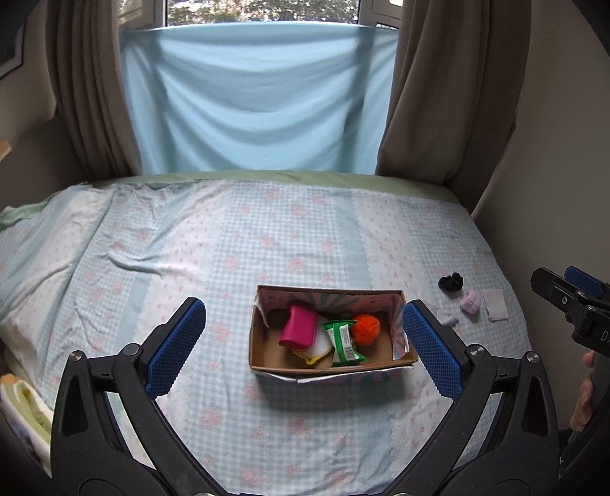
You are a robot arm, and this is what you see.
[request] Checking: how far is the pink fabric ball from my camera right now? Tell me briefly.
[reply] From the lens, the pink fabric ball is about 503 mm away.
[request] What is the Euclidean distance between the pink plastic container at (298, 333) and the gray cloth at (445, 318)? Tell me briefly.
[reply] The pink plastic container at (298, 333) and the gray cloth at (445, 318) are 396 mm apart.
